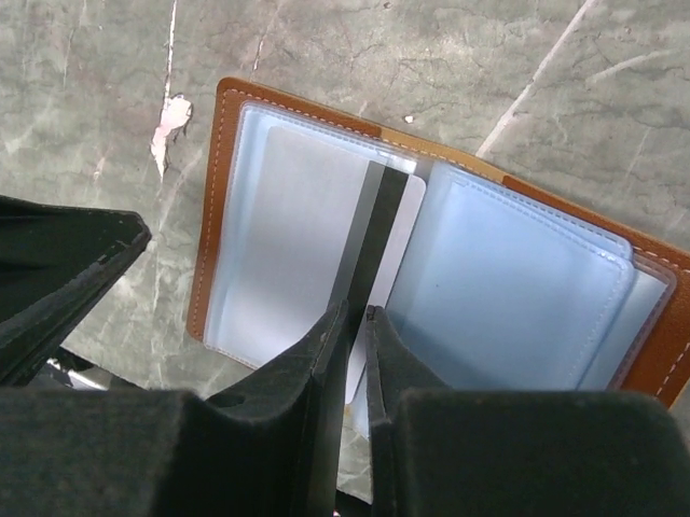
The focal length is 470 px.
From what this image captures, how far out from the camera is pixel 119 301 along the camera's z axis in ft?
0.705

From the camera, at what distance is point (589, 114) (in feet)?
0.398

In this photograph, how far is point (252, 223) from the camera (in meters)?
0.168

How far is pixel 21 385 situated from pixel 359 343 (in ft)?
0.311

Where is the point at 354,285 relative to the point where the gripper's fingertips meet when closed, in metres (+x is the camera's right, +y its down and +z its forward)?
(0.000, -0.009, 0.010)

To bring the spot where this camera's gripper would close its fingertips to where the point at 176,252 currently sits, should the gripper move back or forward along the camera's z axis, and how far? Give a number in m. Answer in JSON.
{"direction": "forward", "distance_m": 0.044}

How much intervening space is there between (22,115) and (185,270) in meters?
0.102

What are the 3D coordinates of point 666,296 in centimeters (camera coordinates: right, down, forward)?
(8.8, 1.0, 12.2)

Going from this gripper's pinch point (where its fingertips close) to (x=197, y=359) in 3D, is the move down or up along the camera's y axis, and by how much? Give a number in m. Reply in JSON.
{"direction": "down", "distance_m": 0.025}

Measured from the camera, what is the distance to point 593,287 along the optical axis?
12.6cm

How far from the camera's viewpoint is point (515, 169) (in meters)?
0.132

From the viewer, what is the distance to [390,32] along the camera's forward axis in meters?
0.137

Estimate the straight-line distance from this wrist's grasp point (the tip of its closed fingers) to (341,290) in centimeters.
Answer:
1.4

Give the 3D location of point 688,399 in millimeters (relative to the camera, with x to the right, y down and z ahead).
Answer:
(100, 41, 129)

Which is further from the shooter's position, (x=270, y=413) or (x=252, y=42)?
(x=252, y=42)

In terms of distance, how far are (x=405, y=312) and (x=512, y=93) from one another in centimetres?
7.5

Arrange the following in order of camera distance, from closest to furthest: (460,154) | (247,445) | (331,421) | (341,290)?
(247,445)
(331,421)
(460,154)
(341,290)

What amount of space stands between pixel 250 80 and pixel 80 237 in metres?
0.073

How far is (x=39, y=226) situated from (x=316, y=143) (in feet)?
0.275

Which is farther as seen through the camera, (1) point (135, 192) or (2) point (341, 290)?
(1) point (135, 192)

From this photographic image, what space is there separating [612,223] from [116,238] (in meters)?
0.146

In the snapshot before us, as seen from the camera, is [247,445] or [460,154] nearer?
[247,445]

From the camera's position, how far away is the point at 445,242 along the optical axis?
5.64 inches

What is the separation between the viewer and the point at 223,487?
0.140 ft

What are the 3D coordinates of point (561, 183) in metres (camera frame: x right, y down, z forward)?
(0.061, -0.021, 0.128)

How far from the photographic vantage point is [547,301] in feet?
0.432

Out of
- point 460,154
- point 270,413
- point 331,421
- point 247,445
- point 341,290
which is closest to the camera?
point 247,445
